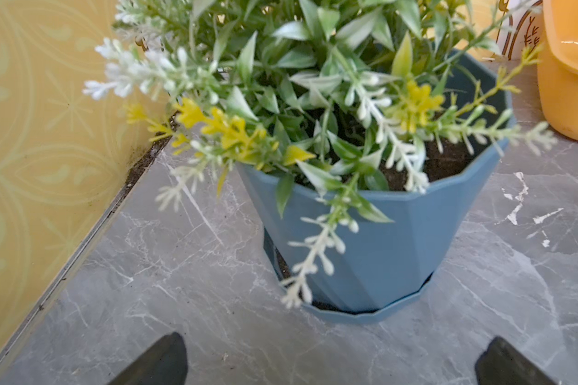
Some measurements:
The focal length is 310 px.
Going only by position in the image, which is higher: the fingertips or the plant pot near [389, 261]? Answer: The plant pot near [389, 261] is higher in the image.
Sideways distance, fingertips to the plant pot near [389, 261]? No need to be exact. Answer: About 0.03 metres to the right.
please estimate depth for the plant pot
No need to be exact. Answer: 0.13 metres.
